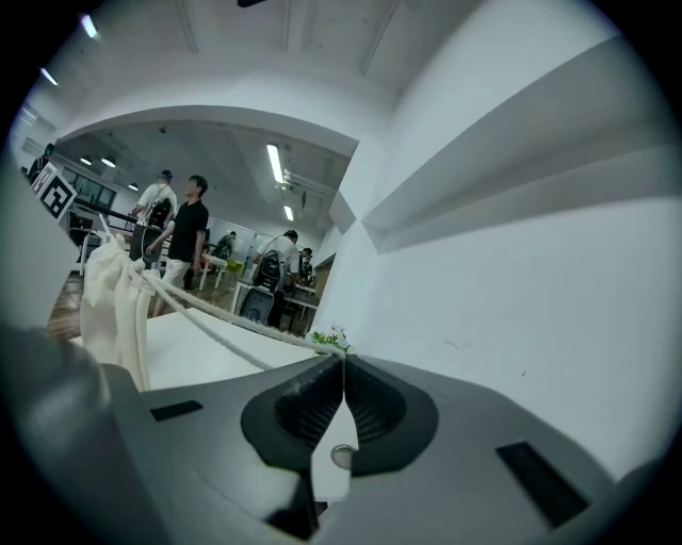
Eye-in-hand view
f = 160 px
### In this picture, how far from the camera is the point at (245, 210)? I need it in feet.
18.1

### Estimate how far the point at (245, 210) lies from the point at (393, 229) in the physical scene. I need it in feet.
21.6

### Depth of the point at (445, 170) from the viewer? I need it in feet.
1.2

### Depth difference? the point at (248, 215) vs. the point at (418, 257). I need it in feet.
16.2

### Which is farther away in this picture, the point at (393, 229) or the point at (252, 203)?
point at (252, 203)

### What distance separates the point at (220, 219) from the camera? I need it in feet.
17.3

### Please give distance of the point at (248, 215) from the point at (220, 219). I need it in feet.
4.0

